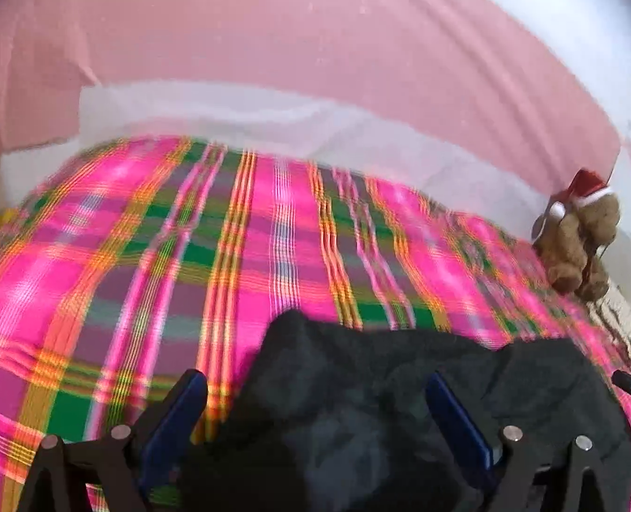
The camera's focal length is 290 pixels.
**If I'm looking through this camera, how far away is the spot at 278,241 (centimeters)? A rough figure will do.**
Relative to the camera, the spot at 278,241 sits at a depth of 37 centimeters.

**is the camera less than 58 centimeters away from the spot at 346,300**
yes

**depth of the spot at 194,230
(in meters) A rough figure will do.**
From the viewpoint of this photo, the spot at 194,230 is 0.32 meters away.

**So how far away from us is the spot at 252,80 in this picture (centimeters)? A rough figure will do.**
The z-distance from the camera to the spot at 252,80 is 52 centimeters.

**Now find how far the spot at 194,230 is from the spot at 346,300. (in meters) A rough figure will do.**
A straight line from the spot at 346,300 to the spot at 194,230 would be 0.20 meters long.

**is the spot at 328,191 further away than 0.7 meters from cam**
no

